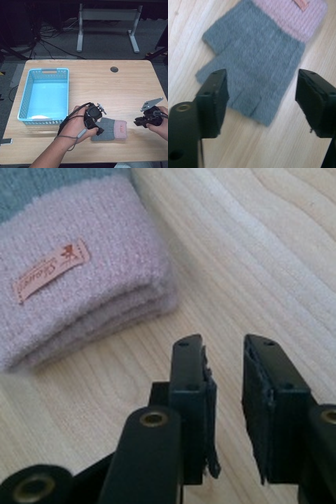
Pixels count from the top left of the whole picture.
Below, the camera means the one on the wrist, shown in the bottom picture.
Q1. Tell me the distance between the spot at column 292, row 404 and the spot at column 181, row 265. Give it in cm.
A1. My estimate is 10.4 cm.

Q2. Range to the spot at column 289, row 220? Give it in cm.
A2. That's 16.0 cm.

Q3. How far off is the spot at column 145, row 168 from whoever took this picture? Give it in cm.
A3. About 17.4 cm.

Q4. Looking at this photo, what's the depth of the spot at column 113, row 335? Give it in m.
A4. Close to 0.158 m.

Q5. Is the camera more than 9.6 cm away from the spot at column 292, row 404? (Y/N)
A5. N

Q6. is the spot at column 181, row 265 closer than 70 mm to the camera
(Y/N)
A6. N

